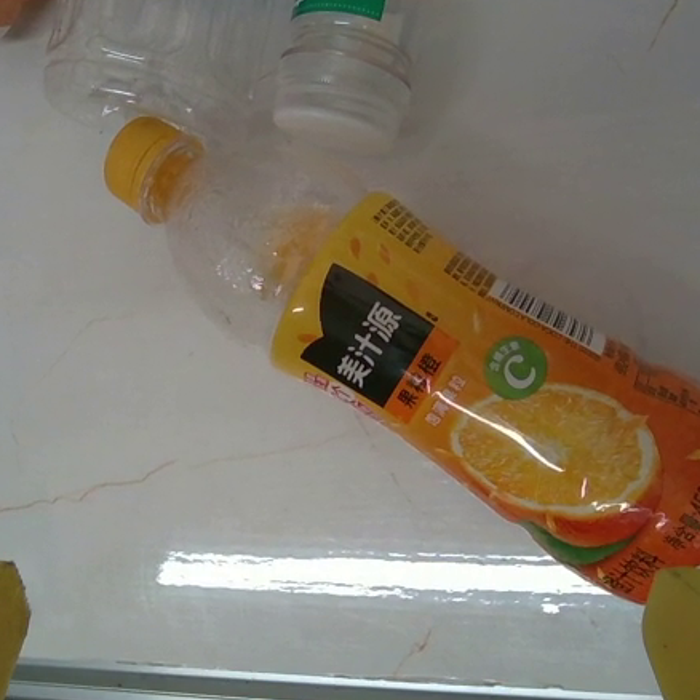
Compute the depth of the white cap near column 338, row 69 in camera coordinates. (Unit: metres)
0.179
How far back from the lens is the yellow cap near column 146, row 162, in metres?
0.194
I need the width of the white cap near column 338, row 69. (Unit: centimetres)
2.5
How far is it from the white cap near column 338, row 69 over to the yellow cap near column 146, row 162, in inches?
2.5
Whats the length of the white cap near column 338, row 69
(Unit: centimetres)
3.8
